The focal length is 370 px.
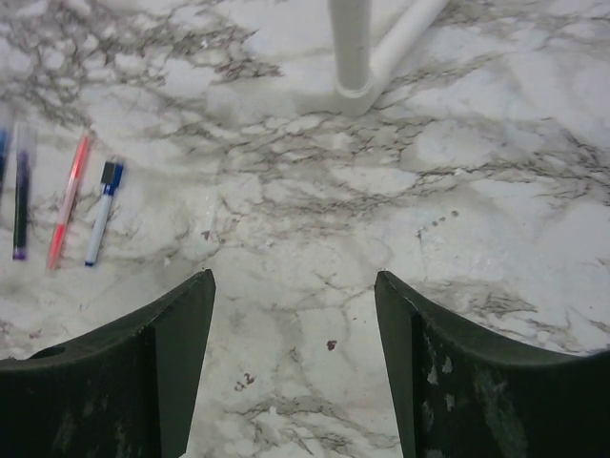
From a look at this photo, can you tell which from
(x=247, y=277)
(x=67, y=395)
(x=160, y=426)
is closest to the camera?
(x=67, y=395)

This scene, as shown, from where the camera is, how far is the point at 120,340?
81 mm

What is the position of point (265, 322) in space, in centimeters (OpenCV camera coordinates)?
(-3.8, 8.1, 33.3)

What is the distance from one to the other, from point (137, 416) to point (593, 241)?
0.352 meters

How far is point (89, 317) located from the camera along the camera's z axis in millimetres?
358

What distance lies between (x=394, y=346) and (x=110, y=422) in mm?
80

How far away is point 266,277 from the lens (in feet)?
1.110

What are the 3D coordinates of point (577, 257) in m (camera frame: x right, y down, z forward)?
(0.221, 0.021, 0.304)

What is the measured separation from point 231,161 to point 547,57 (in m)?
0.302

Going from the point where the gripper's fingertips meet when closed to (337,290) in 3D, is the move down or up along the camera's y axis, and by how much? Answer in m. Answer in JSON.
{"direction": "down", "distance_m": 0.032}

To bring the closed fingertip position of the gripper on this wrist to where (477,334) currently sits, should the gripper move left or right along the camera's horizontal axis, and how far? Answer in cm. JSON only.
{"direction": "right", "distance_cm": 4.4}

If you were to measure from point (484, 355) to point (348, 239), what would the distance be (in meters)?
0.267

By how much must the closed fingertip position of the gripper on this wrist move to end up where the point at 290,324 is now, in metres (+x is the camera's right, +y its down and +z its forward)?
(-0.010, 0.063, 0.181)

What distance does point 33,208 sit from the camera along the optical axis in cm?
38.3

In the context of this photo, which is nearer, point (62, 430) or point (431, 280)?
point (62, 430)

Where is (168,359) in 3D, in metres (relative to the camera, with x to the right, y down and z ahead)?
(-0.038, 0.035, 0.101)

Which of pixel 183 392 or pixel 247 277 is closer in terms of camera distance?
pixel 183 392

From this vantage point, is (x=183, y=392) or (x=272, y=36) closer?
(x=183, y=392)

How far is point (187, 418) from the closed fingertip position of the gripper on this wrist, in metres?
0.060

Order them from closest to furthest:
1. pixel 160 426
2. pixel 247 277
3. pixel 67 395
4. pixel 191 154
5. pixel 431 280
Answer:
pixel 67 395, pixel 160 426, pixel 431 280, pixel 247 277, pixel 191 154

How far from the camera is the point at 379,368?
0.314m

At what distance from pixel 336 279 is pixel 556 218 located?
0.191 metres

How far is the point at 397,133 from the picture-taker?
0.339 meters

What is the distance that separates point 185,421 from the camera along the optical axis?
0.376ft

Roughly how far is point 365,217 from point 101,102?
0.300 m

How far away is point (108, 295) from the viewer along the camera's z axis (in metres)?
0.358

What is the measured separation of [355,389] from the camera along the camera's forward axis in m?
0.315
